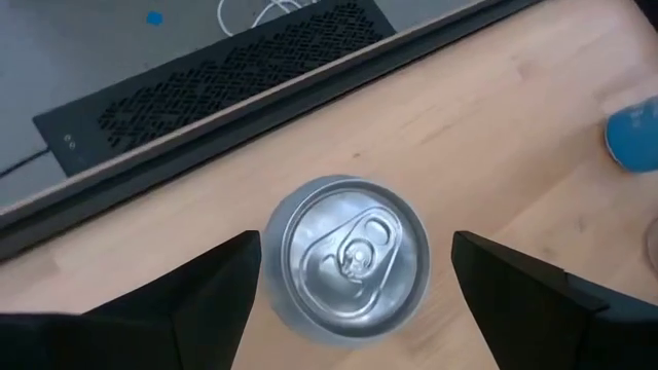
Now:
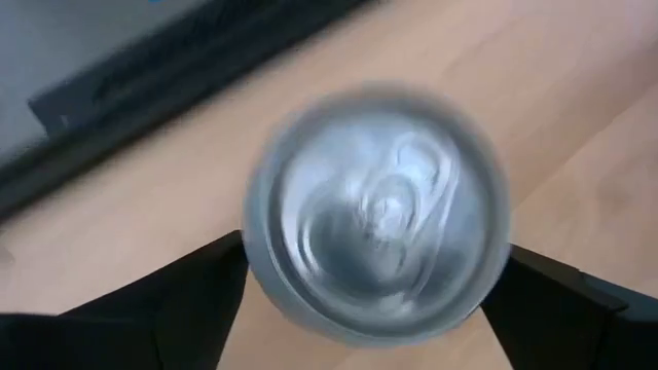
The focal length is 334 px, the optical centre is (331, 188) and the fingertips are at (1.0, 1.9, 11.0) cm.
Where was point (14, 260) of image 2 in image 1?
[60, 269]
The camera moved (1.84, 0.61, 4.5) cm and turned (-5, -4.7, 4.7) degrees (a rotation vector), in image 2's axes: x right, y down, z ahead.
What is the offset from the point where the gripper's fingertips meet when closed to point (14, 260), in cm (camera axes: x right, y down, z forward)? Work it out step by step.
Match in image 1: (60, 269)
Lens distortion: small
Without the rotation = (60, 269) rotated by (5, 4.7, -4.7) degrees = (113, 254)
Shift in x = 113 - 14 = 99 px
Pixels from centre = 113 - 331 = -218 px
Depth = (focal length · move right - pixels from centre · move ahead) / shift = (334 · 1.84 - (-218) · 4.5) / 99 = (614.56 - (-981)) / 99 = 1595.56 / 99 = 16.1 cm
Right of the camera ≈ -15.5 cm
Down from the camera ≈ 3.6 cm
Offset = (right, down, depth) - fingertips = (-15.5, 3.6, 16.1) - (1.0, 1.9, 11.0) = (-16.5, 1.7, 5.1) cm
Would the fingertips close on that exact spot? no
